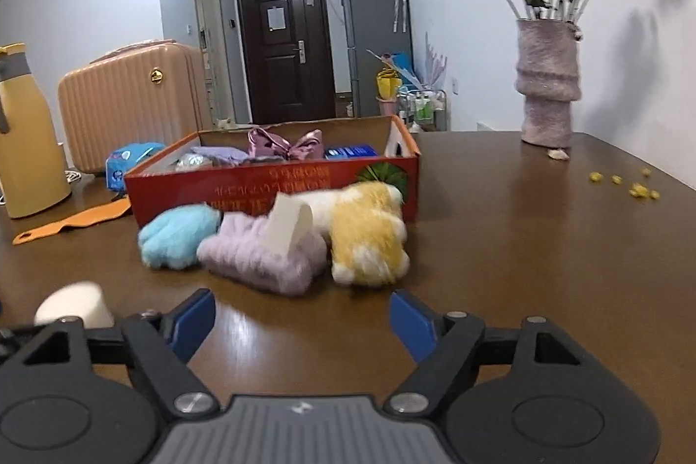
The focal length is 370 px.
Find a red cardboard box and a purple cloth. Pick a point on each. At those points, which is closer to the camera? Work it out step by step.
Red cardboard box: at (155, 188), depth ≈ 38.0 cm
Purple cloth: at (235, 252), depth ≈ 27.4 cm
Compare the depths: 27.4 < 38.0
Closer to the camera: purple cloth
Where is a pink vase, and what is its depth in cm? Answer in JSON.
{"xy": [547, 68], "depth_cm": 49.4}
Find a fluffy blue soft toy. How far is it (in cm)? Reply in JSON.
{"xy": [169, 241], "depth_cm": 31.4}
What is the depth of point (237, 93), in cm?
440.3
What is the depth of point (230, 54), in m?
4.18
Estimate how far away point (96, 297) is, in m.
0.23
